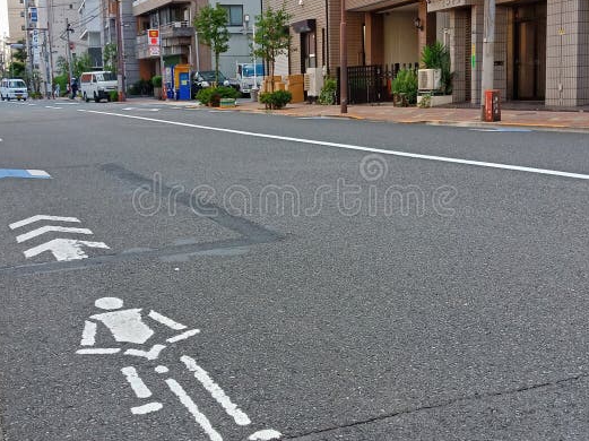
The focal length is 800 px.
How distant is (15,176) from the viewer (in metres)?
10.8

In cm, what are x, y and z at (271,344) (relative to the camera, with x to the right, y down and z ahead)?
(-11, 60, 395)

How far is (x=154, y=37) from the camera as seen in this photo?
5121 centimetres

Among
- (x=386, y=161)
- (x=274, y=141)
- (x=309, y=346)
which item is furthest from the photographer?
(x=274, y=141)

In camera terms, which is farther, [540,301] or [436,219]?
[436,219]

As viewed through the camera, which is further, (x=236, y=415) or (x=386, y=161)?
(x=386, y=161)

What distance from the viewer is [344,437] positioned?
2.94 meters

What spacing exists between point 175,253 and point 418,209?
250cm

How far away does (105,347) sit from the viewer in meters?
3.99

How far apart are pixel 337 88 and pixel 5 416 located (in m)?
30.6

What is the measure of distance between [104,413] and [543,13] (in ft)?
80.6

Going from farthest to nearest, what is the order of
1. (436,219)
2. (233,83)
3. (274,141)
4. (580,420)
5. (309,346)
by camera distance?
(233,83)
(274,141)
(436,219)
(309,346)
(580,420)

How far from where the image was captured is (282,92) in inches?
1249

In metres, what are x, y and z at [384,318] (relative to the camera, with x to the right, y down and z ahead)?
(0.48, 0.52, 4.27)

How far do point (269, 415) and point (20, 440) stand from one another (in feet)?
3.06

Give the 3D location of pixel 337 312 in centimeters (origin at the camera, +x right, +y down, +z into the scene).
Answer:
(24, 50, 441)

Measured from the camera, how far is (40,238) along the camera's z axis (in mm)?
6748

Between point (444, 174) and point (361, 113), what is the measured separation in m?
16.0

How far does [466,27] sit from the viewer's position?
2754cm

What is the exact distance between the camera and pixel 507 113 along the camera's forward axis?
21704 millimetres

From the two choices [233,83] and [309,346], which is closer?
[309,346]

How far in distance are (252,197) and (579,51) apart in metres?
16.4

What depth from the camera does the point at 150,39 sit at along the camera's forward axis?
51.3m
